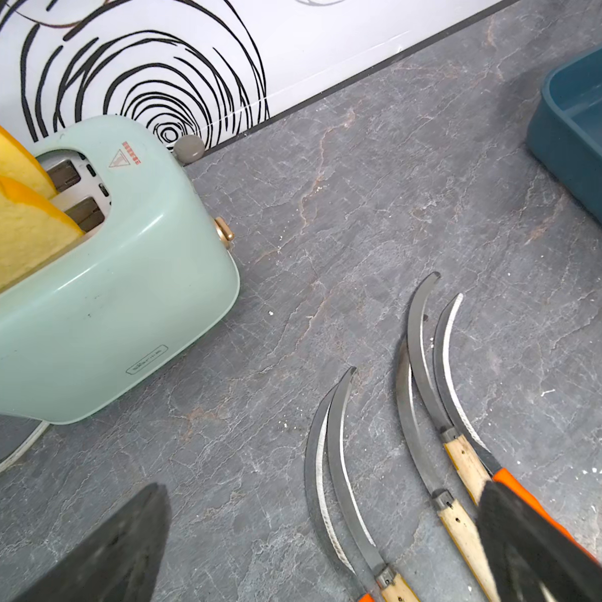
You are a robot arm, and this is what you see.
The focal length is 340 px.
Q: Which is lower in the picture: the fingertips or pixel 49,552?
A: pixel 49,552
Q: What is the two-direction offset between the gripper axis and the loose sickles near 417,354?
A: right: 9.6 centimetres, down: 11.0 centimetres
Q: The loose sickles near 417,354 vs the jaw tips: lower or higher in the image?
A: higher
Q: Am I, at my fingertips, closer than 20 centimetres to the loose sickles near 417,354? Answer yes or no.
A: no
